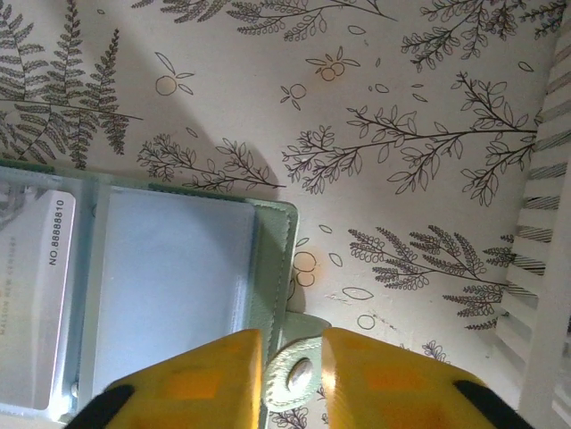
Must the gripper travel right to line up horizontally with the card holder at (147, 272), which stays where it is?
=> Nope
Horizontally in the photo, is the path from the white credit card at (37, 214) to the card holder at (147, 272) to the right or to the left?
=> right
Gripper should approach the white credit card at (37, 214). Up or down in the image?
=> up
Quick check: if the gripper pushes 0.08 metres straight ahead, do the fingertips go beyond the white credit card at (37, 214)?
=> Yep
